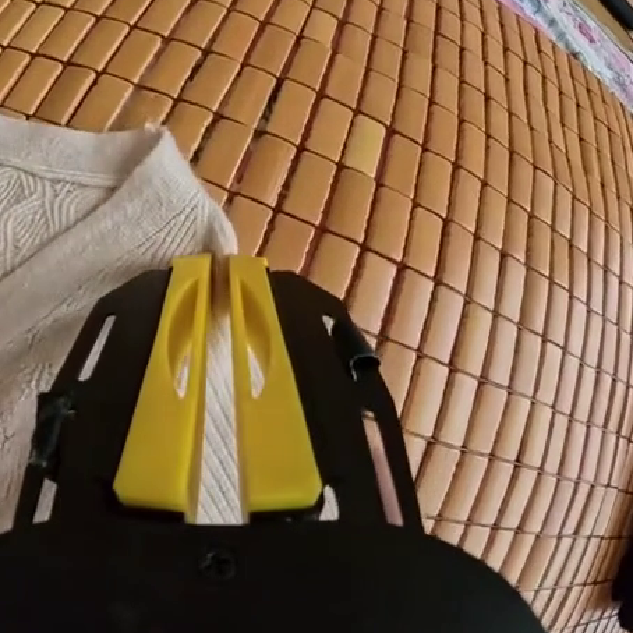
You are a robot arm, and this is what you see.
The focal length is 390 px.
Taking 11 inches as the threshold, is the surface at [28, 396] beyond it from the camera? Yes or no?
no
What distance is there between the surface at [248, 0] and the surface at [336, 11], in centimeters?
7
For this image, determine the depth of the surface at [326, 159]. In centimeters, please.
22
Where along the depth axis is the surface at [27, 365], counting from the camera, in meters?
0.15
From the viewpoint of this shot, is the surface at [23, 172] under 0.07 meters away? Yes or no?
no
